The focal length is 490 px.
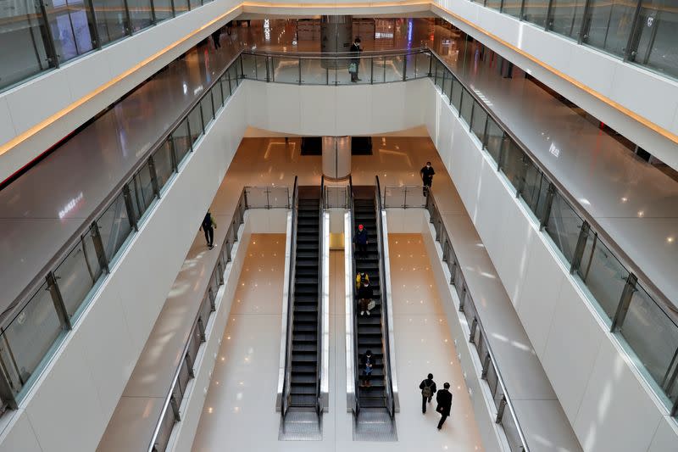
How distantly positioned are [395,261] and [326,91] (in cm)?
594

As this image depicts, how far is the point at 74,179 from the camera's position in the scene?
26.2 feet

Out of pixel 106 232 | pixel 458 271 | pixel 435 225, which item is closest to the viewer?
pixel 106 232

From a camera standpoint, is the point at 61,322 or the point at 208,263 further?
the point at 208,263

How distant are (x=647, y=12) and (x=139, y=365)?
955 cm

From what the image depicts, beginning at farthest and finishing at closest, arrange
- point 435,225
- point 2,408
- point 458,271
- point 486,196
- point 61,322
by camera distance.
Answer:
point 435,225 → point 458,271 → point 486,196 → point 61,322 → point 2,408

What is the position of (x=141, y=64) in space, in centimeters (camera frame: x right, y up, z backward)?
(-311, 256, -779)

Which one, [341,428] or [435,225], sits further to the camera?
[435,225]

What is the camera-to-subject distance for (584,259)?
5.87 metres

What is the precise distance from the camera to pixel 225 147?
12383 millimetres

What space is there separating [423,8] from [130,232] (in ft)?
39.7

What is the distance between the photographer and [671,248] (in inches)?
238

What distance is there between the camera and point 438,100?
43.9 feet

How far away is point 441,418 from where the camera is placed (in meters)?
10.4

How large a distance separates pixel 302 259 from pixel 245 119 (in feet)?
14.9

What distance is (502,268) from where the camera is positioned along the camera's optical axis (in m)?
8.62

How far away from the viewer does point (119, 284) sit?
625 cm

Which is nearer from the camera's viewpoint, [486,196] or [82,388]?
[82,388]

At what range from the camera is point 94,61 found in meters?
6.06

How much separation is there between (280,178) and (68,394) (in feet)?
42.2

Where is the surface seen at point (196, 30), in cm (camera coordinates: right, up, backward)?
(-303, 416, -1048)

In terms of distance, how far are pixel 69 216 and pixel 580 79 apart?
6.92 metres

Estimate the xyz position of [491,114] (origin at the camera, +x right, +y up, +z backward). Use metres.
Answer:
(2.81, 2.06, -9.08)
